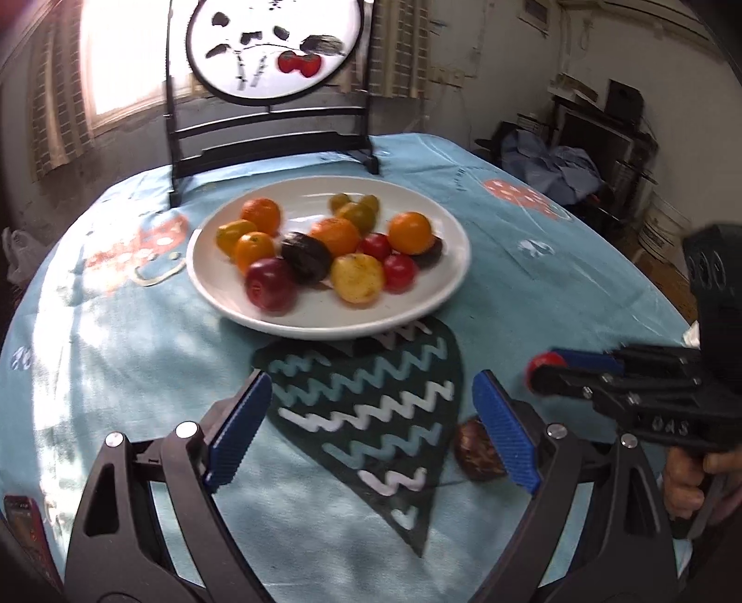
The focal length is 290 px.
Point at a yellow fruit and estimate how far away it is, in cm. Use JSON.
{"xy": [356, 275], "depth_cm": 19.8}
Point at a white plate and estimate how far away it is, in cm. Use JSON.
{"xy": [318, 315], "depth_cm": 20.7}
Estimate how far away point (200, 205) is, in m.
0.326
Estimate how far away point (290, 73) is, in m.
0.349
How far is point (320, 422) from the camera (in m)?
0.154
